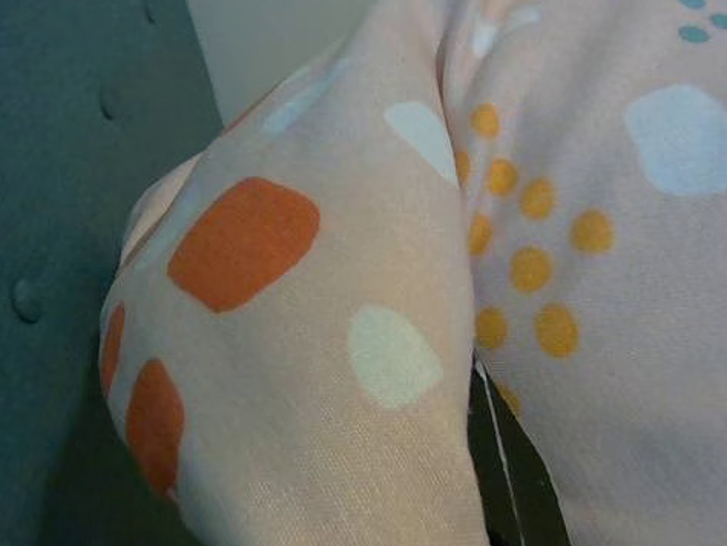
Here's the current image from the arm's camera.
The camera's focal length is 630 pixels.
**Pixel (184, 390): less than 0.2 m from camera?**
Yes

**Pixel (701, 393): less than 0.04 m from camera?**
No

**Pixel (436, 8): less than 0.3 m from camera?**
Yes

